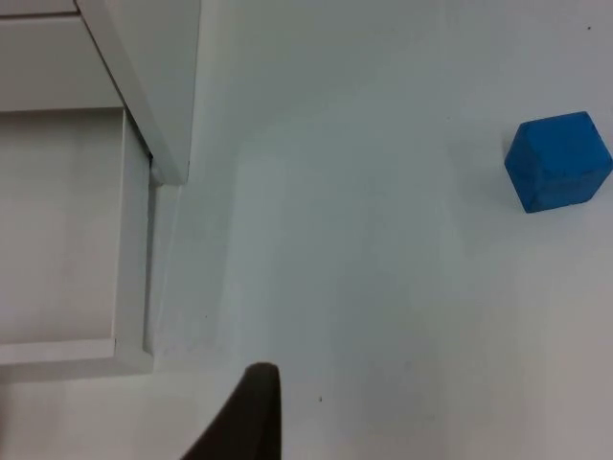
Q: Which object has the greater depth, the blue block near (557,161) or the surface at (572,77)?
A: Farther: the surface at (572,77)
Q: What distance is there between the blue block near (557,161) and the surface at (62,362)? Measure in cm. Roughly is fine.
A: Roughly 35 cm in a straight line.
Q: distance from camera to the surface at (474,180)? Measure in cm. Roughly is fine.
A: It's 46 cm away.
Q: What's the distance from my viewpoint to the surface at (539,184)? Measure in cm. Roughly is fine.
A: I'd estimate 41 cm.
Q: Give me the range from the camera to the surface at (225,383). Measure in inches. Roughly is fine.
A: Somewhere near 16 in.
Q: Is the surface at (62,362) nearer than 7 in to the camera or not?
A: Nope.
